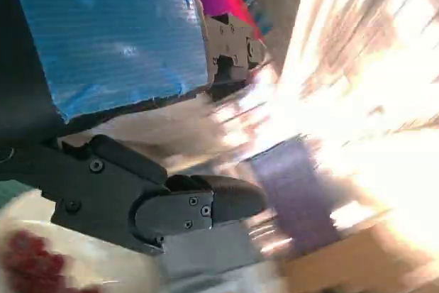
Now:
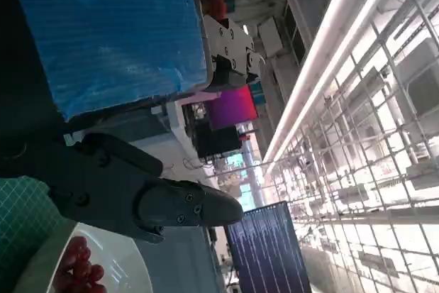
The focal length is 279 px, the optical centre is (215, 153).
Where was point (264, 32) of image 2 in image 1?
out of view
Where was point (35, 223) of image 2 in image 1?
out of view
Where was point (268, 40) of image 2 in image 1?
out of view
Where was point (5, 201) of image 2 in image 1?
out of view
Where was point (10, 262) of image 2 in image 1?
out of view
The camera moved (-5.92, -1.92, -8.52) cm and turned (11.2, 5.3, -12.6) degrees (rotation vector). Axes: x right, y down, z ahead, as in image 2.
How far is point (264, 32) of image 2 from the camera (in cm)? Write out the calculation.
Same point in image 1: out of view, so can't triangulate
Depth ≈ 547.9 cm
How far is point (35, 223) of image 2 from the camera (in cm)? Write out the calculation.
Same point in image 1: out of view, so can't triangulate
Depth ≈ 27.5 cm
